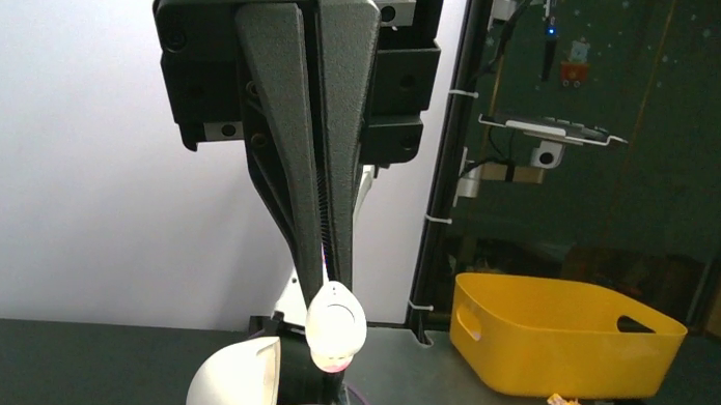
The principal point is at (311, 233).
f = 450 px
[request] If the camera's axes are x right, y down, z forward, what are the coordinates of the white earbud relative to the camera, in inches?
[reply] (0.2, 0.9, 4.5)
